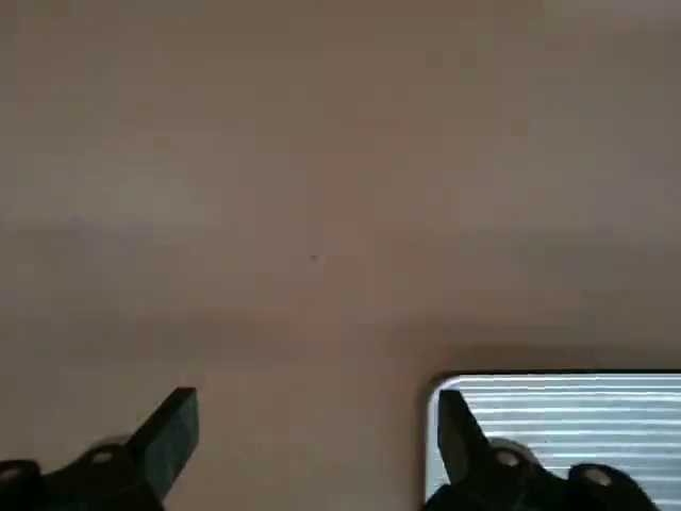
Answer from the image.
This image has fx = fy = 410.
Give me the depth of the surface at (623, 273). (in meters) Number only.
0.326

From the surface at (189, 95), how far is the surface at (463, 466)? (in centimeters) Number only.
31.0

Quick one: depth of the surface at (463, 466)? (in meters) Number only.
0.108

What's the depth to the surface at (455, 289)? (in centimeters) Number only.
32.6

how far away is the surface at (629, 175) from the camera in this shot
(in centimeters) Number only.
31.9

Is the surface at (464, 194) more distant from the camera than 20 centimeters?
yes

